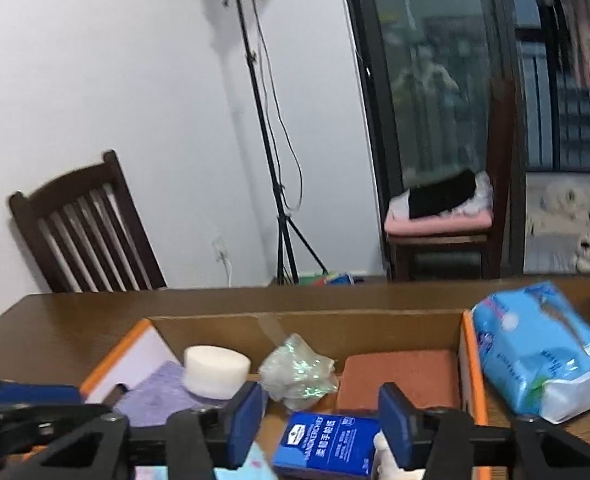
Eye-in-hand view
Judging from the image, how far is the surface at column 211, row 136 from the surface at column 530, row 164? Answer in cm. 265.5 cm
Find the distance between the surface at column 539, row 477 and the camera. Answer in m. 0.053 m
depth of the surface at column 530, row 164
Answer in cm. 297.4 cm
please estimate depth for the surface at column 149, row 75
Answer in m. 1.282 m
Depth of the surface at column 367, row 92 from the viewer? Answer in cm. 164.7 cm
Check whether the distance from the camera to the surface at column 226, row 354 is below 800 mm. Yes
